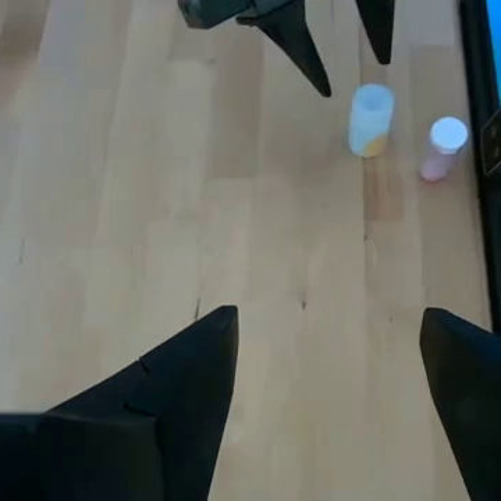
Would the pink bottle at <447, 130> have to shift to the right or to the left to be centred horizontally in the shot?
Left.
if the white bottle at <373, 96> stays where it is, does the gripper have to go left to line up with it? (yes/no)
No.
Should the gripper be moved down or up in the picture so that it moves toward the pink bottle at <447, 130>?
Up.
